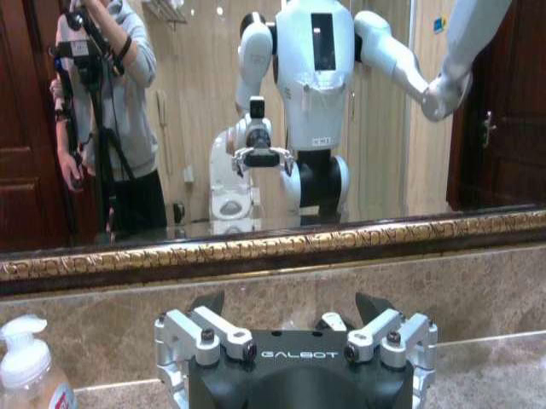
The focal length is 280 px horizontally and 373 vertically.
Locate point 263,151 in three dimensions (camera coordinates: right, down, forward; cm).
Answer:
(-1.6, -5.4, 37.4)

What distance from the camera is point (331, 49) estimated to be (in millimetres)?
501

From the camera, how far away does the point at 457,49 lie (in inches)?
16.92

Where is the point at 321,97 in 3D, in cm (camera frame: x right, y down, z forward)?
(8.2, -14.3, 49.4)

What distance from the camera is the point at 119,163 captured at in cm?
82.9

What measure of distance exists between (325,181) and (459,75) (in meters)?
0.257

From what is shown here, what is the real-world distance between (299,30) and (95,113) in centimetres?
62.6

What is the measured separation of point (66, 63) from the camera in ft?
2.506

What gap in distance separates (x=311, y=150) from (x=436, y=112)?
228 mm

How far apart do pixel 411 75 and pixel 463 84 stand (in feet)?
0.286

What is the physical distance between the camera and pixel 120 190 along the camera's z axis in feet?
2.796

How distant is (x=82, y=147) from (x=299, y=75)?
0.675 m

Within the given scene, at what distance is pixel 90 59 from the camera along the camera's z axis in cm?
74.0

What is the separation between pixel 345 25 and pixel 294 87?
5.34 inches

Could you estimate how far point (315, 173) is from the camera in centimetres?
52.9

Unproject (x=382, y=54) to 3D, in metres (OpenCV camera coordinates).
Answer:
(0.211, -0.220, 0.540)

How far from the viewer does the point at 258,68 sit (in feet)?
1.739

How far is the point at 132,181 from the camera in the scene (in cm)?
84.9
